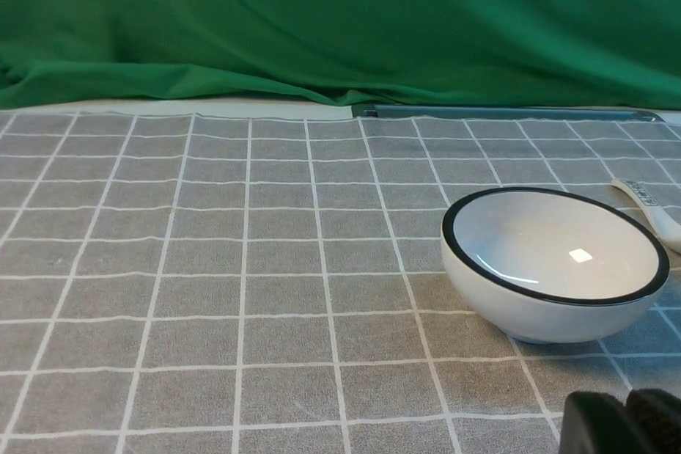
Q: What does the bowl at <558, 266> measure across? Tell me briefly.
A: Probably around 4.4 inches.
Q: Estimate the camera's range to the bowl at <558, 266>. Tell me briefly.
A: Looks like 14.7 inches.
